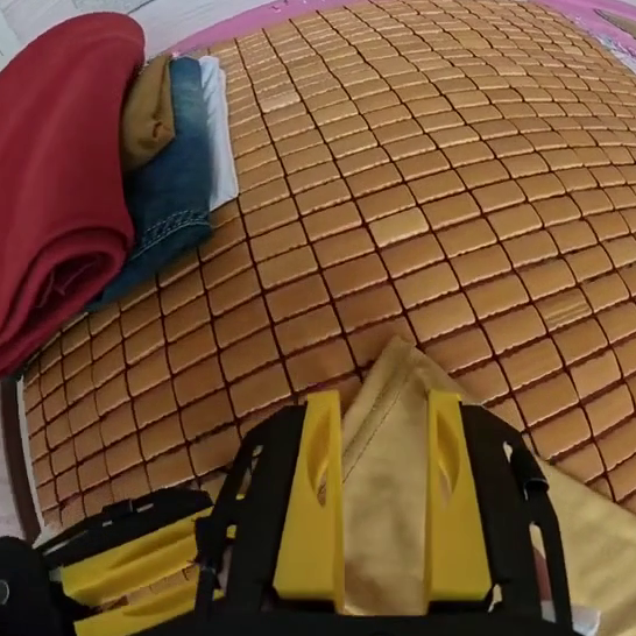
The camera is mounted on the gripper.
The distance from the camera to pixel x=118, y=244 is 16.4 cm.
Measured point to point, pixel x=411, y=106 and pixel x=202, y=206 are 18.1 cm apart.
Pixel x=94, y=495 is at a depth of 18.7 cm.
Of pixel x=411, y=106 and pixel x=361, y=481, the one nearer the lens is pixel x=361, y=481.
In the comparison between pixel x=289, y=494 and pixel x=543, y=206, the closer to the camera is pixel x=289, y=494.
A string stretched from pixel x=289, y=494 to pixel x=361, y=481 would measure 9.4 cm.
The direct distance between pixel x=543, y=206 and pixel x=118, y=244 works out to 25.8 cm.
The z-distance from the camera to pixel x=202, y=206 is 19.9 cm.
